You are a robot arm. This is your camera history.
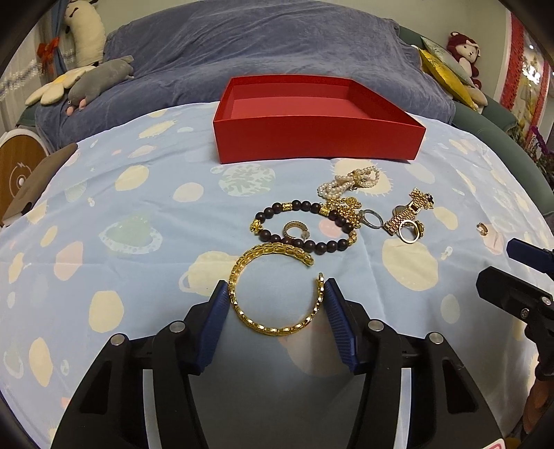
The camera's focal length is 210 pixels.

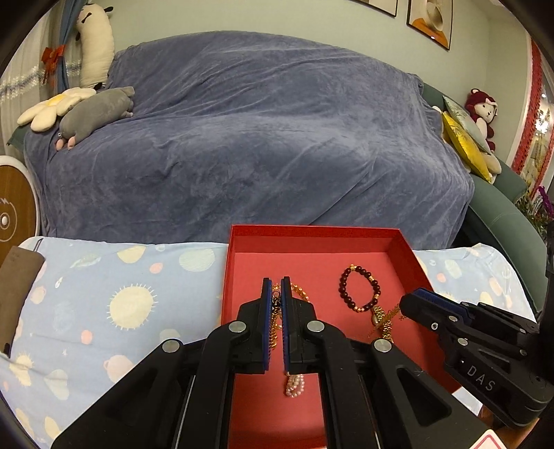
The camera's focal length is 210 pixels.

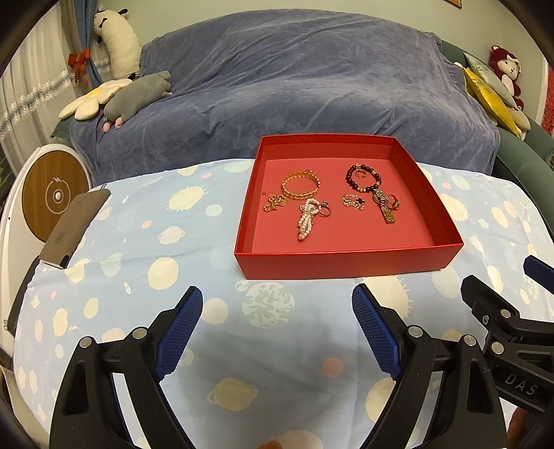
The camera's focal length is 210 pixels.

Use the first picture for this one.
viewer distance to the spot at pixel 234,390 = 9cm.
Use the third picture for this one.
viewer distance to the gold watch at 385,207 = 27cm.
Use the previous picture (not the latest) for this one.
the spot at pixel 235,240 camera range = 27cm.
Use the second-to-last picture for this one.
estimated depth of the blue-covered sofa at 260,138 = 64cm.
